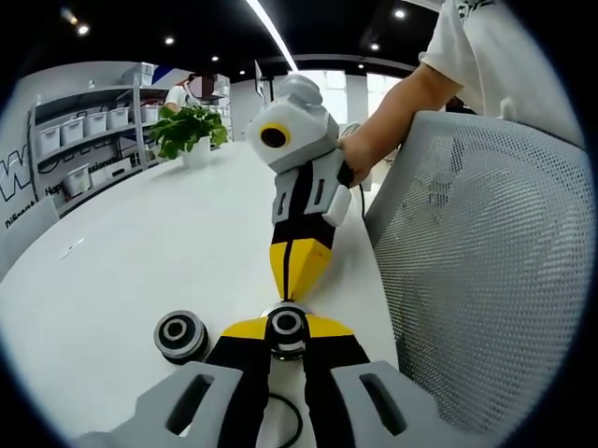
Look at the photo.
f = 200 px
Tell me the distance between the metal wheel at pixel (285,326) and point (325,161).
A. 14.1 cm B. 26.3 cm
A
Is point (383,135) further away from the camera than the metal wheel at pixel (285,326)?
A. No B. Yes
B
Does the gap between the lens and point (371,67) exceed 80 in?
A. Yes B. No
A
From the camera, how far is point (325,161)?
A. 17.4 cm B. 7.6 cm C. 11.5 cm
A
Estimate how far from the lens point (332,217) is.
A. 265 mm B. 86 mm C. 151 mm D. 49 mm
C
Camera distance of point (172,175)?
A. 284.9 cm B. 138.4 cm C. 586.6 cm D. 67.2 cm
D
